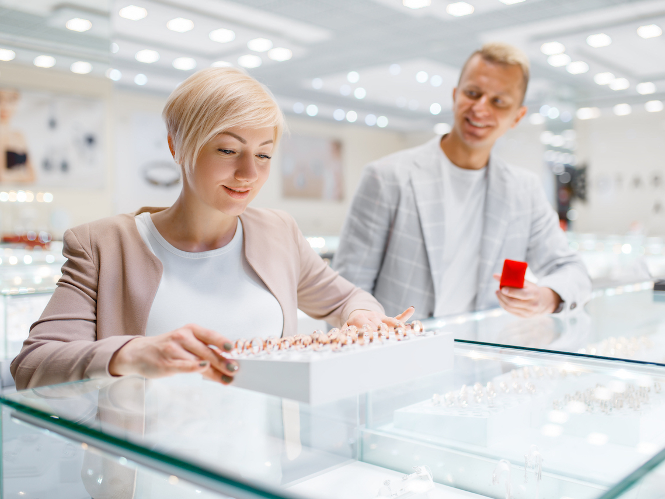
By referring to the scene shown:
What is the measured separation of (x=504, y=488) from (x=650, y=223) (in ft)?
33.0

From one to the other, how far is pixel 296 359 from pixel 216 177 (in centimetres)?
49

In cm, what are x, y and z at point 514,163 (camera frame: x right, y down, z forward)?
(346, -163, 1132)

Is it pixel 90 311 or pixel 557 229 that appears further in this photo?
pixel 557 229

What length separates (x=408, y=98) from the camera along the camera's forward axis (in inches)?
402

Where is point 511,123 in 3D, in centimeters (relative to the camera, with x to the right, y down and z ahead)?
(60, -42, 198)

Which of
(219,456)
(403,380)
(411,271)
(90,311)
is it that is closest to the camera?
(219,456)

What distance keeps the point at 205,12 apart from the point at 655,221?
25.0 ft

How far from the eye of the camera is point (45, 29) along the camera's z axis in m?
4.75

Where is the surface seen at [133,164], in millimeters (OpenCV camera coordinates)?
(-3299, -1408, 9956)

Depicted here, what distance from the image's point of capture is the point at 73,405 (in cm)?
75

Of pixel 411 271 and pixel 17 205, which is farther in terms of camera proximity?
pixel 17 205

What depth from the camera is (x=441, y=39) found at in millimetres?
6650

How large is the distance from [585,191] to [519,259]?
340 inches

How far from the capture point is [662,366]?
0.90 metres

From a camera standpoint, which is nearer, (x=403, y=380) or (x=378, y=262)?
(x=403, y=380)

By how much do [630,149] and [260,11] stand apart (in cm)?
693

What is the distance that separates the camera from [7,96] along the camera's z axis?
15.4 ft

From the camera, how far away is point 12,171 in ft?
15.6

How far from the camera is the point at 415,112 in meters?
11.4

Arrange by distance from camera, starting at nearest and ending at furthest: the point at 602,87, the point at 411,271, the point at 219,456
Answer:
the point at 219,456 < the point at 411,271 < the point at 602,87

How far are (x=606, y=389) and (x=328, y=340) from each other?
1.52 feet

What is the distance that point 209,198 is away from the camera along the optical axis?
3.83ft
